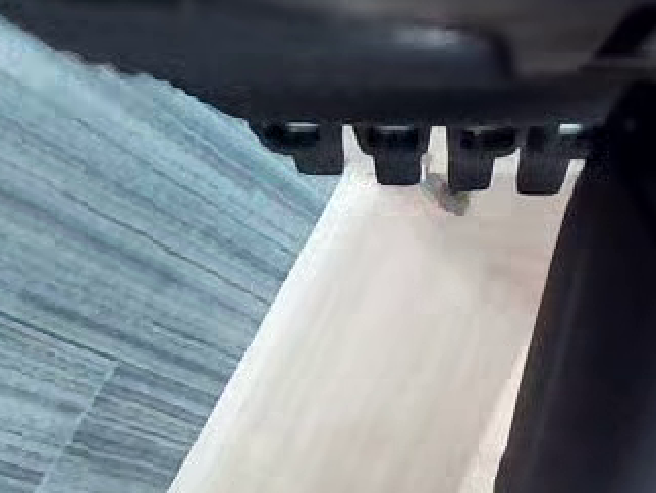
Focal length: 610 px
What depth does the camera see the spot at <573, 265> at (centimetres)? 6.0 cm
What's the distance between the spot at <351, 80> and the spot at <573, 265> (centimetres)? 3.2 cm
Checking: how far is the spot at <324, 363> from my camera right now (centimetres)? 68.2 cm
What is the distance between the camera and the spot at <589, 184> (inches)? 2.3 in
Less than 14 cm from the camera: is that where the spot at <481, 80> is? yes
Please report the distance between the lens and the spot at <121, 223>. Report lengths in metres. 0.629 m
